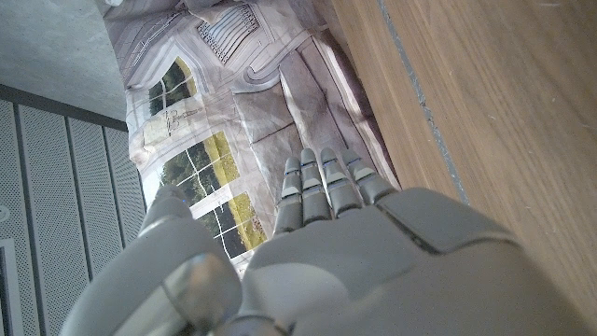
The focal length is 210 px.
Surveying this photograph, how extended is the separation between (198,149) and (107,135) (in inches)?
49.88

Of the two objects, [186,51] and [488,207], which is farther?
[186,51]

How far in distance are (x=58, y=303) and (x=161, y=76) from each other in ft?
3.638

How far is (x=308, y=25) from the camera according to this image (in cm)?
61.7

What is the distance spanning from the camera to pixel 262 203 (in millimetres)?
614

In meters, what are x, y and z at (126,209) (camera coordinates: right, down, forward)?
(-1.137, 0.224, 1.408)

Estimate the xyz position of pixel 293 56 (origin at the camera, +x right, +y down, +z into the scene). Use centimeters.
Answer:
(-0.2, -33.1, 63.8)

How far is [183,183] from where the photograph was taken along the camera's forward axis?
2.137 feet

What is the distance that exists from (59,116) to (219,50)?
122.3 centimetres

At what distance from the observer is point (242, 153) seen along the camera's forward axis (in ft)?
2.049

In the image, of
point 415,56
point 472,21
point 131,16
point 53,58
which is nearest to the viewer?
point 472,21

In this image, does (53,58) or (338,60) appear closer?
(338,60)

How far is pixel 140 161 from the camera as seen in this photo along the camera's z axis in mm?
720

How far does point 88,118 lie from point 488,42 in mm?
1927

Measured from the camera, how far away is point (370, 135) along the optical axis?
593 millimetres

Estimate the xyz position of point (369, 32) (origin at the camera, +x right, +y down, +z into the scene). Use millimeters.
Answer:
(156, -267, 427)

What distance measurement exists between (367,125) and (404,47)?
287mm

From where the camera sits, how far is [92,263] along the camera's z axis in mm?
1155

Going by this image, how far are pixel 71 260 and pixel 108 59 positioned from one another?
98.3 centimetres

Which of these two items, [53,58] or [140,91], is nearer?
[140,91]

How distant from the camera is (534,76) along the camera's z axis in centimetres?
15.1

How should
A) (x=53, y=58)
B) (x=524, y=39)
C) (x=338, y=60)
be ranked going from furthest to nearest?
(x=53, y=58), (x=338, y=60), (x=524, y=39)

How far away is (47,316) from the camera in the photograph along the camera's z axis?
0.938 meters
